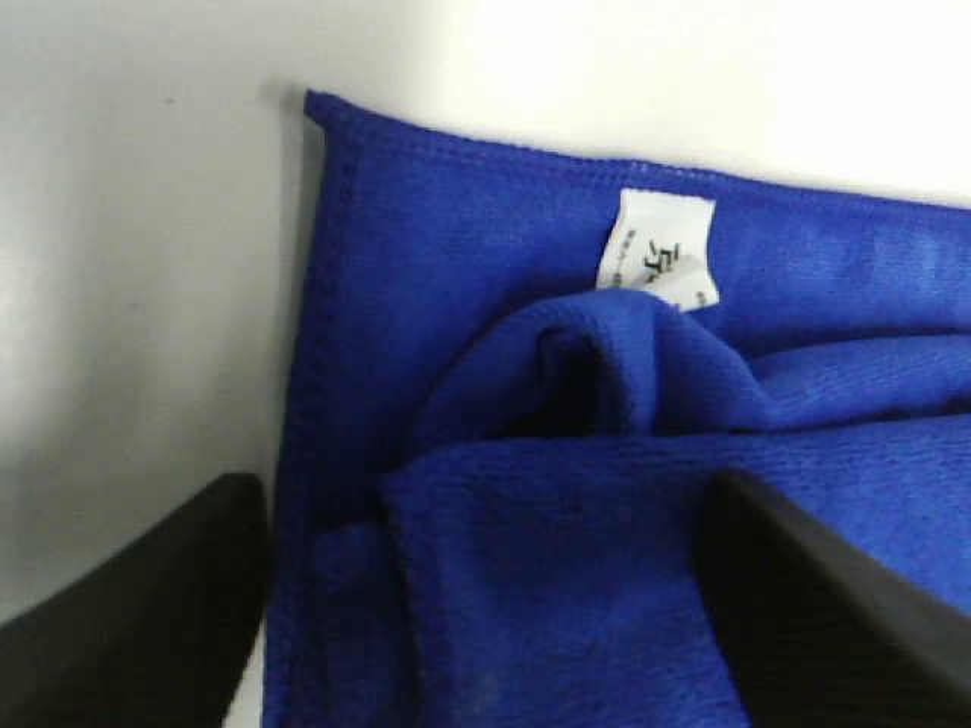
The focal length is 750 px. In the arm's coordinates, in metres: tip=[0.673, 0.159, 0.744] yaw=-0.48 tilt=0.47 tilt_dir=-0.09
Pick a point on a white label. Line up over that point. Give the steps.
White label: at (656, 251)
Going straight down, the gripper lands at: (482, 527)
Gap right in the picture ≈ 0.051 m
Gap up in the picture ≈ 0.041 m
Picture right, in the arm's axes = (cos(yaw), sin(yaw)) = (cos(-0.48), sin(-0.48)) = (0.887, -0.462)
Picture up, in the arm's axes = (-sin(yaw), cos(yaw)) = (0.462, 0.887)
Move = gap right × picture right + gap up × picture up = 0.051 × (0.887, -0.462) + 0.041 × (0.462, 0.887) = (0.064, 0.013) m
New position = tip + move = (0.673, 0.159) + (0.064, 0.013) = (0.737, 0.172) m
Distance to move = √(0.064² + 0.013²) = 0.065 m
Lined up before moving (within 0.02 m)? 0.065 ≥ 0.02, so no
